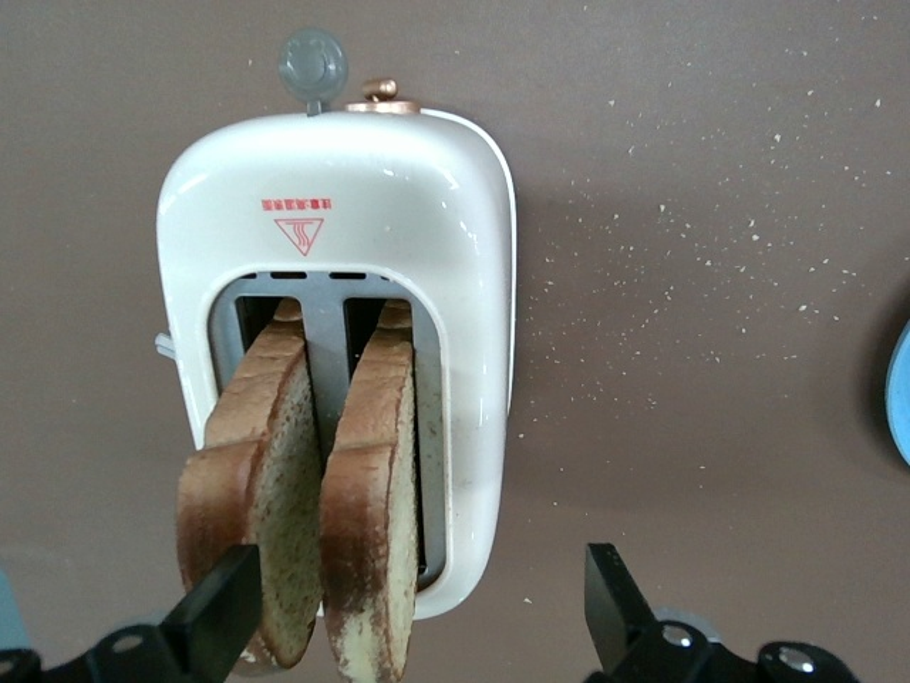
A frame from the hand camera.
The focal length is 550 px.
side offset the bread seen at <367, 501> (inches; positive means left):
+0.6
